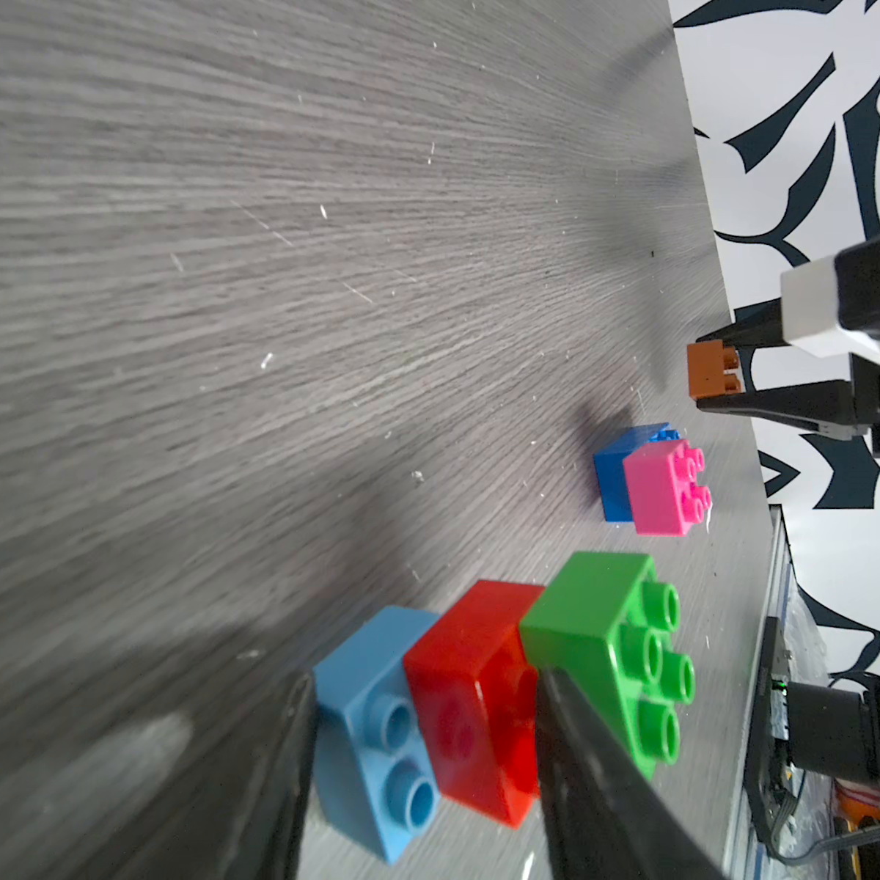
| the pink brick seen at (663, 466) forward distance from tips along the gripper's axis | 10.5 centimeters. |
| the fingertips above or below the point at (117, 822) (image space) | Above. |
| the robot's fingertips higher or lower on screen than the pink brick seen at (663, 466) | Lower. |
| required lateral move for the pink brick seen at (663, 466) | Right. |
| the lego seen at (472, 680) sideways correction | Right by 1.1 centimeters. |
